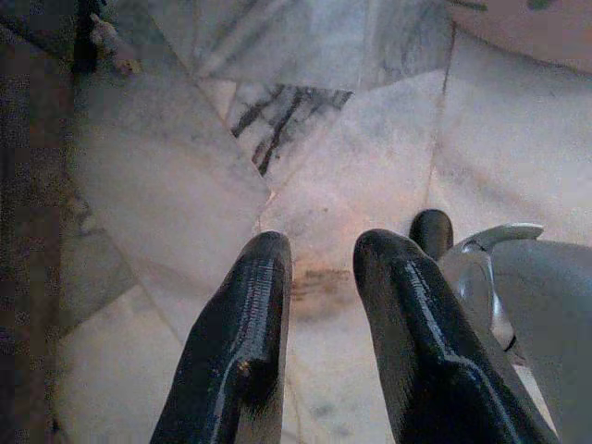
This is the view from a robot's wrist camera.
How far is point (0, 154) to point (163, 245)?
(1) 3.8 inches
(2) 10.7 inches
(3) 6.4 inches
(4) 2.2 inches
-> 2
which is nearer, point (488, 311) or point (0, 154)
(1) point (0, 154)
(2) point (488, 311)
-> 2
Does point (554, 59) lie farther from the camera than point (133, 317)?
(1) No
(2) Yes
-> 1
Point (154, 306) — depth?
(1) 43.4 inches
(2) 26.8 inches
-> 2
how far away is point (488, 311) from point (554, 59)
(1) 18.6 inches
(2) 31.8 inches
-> 1
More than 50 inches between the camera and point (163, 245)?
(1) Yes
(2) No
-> 2
